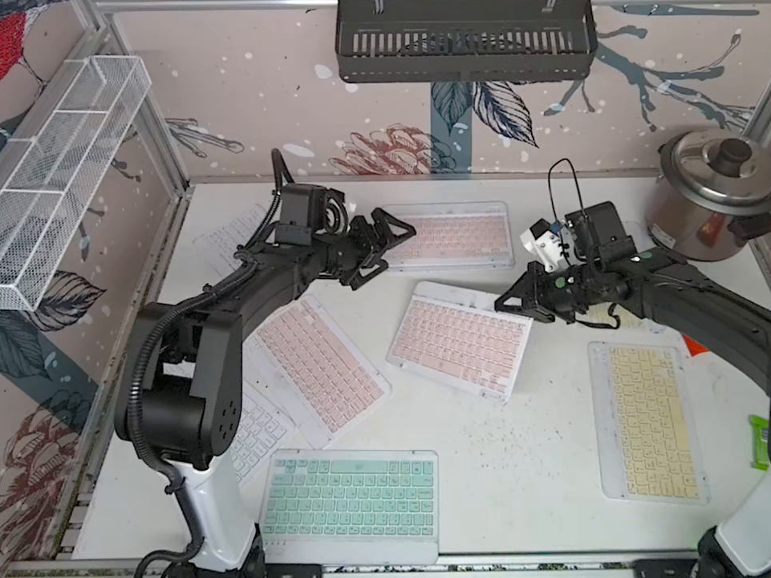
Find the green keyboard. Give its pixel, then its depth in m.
(323, 507), 0.821 m
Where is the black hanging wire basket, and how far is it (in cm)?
(547, 42), 95.2 cm
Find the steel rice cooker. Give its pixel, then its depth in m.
(713, 192), 0.954 m
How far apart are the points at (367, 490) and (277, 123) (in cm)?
71.3
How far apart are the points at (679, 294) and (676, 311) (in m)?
0.019
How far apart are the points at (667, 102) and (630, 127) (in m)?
0.089
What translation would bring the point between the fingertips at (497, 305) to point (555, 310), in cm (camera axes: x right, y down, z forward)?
7.0, -0.4, -7.5
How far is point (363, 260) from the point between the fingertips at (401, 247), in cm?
10.6
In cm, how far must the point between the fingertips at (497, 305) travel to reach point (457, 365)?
10.9
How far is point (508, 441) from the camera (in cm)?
88.2
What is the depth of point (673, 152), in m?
1.020
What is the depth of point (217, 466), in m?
0.541
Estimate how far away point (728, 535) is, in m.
0.644
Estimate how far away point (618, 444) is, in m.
0.867
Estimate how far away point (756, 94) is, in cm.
112.4
